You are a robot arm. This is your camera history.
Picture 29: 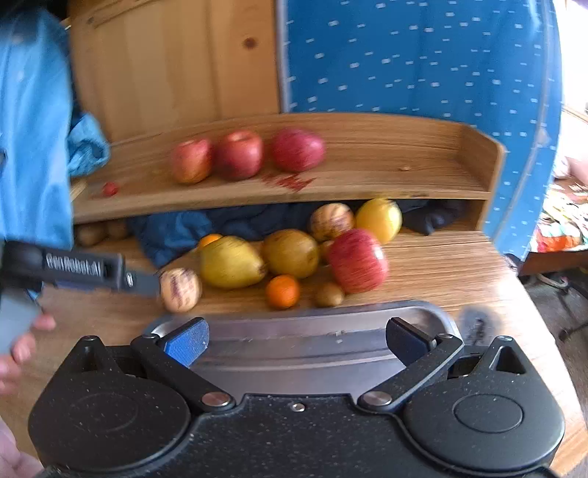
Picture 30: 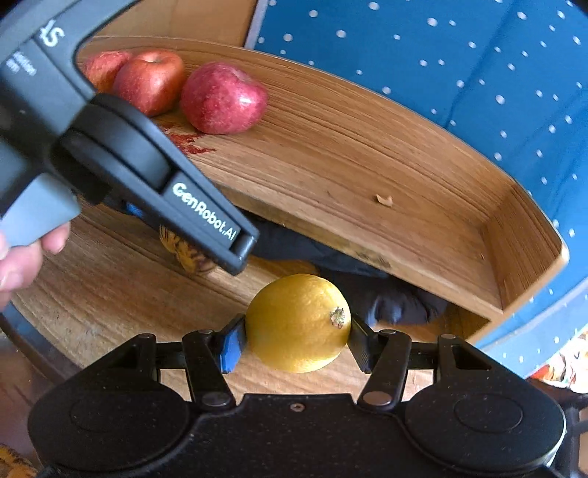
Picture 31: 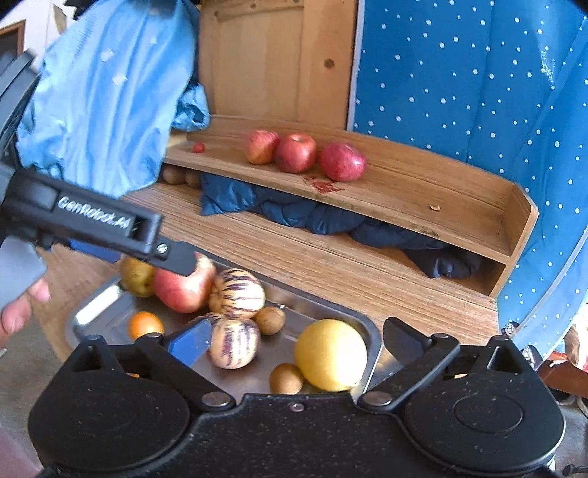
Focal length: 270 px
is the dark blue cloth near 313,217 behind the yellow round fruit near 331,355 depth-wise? yes
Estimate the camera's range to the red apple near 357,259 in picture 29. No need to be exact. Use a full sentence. The distance between the lens and the red apple near 357,259 in picture 29 is 9in.
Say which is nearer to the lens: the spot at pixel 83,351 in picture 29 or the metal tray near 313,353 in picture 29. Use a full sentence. Between the spot at pixel 83,351 in picture 29 and the metal tray near 313,353 in picture 29, the one closer to the camera is the spot at pixel 83,351 in picture 29.
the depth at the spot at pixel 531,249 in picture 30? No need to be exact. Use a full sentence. The spot at pixel 531,249 in picture 30 has a depth from the camera of 6in.
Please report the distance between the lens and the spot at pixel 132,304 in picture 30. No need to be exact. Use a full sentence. Measured from the camera, the spot at pixel 132,304 in picture 30 is 6in away.
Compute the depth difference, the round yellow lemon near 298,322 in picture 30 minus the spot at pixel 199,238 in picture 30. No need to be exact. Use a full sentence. The additional distance from the camera to the round yellow lemon near 298,322 in picture 30, beyond the spot at pixel 199,238 in picture 30, is 1in.
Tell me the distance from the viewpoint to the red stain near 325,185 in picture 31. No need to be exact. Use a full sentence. The z-distance from the camera to the red stain near 325,185 in picture 31 is 15in.
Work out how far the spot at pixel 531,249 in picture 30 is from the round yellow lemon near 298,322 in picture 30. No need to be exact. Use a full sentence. The straight-line distance between the spot at pixel 531,249 in picture 30 and the round yellow lemon near 298,322 in picture 30 is 7in.
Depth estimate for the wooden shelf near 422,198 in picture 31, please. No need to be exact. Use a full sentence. As far as I can tell, the wooden shelf near 422,198 in picture 31 is 15in from the camera.
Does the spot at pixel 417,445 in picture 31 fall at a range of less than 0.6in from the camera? no
